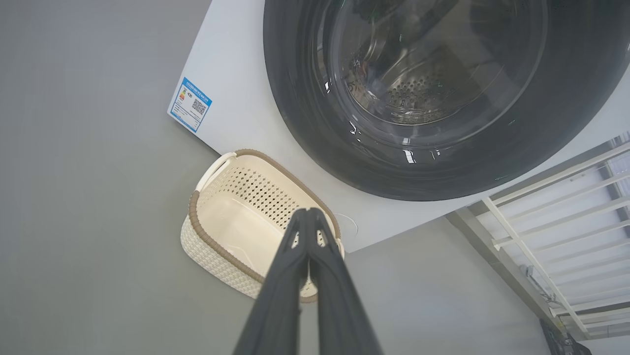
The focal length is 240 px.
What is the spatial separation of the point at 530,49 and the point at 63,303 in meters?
0.682

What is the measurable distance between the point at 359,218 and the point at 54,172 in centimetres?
55.9

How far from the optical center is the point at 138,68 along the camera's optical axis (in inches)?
20.84

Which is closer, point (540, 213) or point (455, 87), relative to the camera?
point (455, 87)

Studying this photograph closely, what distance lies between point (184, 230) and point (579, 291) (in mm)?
2475

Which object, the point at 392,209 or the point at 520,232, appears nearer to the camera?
the point at 392,209

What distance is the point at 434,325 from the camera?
2.621 ft

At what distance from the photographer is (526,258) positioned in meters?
1.552

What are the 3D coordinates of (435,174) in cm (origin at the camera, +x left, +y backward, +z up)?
(-20.5, -40.5, -0.3)

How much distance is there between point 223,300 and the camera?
41.9cm

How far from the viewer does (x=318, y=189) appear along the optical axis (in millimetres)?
538

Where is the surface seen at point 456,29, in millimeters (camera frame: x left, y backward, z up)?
(-194, -319, 195)

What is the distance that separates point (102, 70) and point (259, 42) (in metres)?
0.363

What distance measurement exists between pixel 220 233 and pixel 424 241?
907 mm

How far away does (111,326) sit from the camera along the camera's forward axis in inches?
12.20

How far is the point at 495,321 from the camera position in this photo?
1137 mm

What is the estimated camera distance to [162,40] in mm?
609

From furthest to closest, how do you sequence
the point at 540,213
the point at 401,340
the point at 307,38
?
1. the point at 540,213
2. the point at 401,340
3. the point at 307,38

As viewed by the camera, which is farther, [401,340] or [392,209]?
[401,340]

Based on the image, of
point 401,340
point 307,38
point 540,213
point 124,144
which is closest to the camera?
point 307,38

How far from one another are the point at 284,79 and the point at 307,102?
50 millimetres

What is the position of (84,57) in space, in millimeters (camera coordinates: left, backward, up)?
(462, -459, 231)

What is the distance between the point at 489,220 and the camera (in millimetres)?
1521
